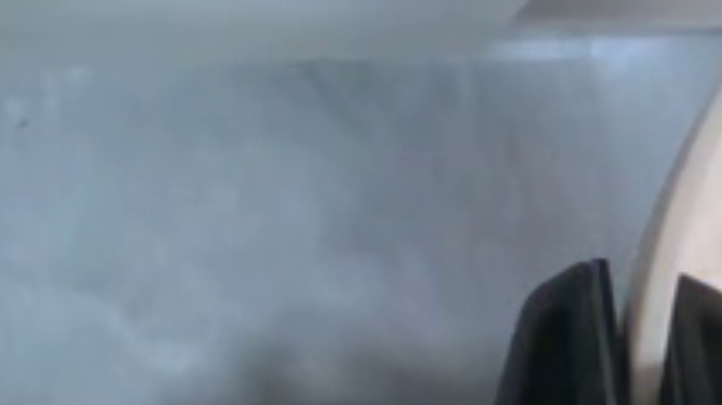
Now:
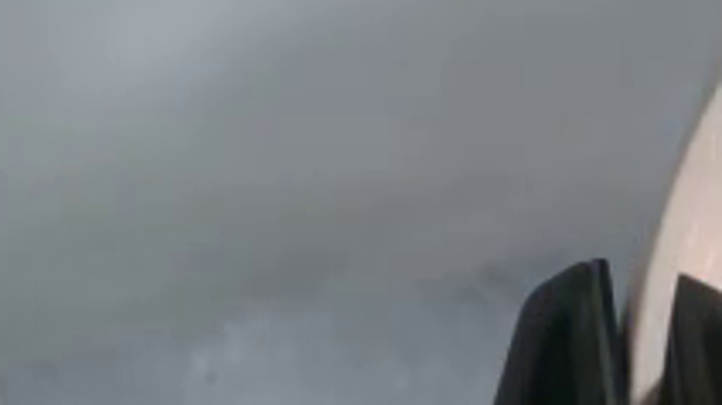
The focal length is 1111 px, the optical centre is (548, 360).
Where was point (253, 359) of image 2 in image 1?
[69, 112]
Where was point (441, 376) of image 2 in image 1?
[252, 158]
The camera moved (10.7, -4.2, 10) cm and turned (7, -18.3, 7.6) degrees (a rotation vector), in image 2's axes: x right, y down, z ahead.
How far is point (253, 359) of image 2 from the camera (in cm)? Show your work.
In image 1: (69, 112)
Lens distortion: small
Corrected for the turn = (69, 112) rotated by (-7, 18.3, -7.6) degrees = (437, 303)
Disparity in x = 437 − 253 = 184 px
Pixels from centre = 437 − 548 = -111 px
Depth = (focal length × move right − pixels from centre × move ahead) / disparity = (1111 × 10.7 − (-111) × 10) / 184 = (11887.7 − (-1110)) / 184 = 12997.7 / 184 = 70.6 cm
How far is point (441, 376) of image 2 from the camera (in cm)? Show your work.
In image 1: (252, 158)
Lens distortion: small
Corrected for the turn = (252, 158) rotated by (-7, 18.3, -7.6) degrees = (600, 317)
Disparity in x = 600 − 441 = 159 px
Pixels from centre = 600 − 548 = 52 px
Depth = (focal length × move right − pixels from centre × move ahead) / disparity = (1111 × 10.7 − 52 × 10) / 159 = (11887.7 − 520) / 159 = 11367.7 / 159 = 71.5 cm
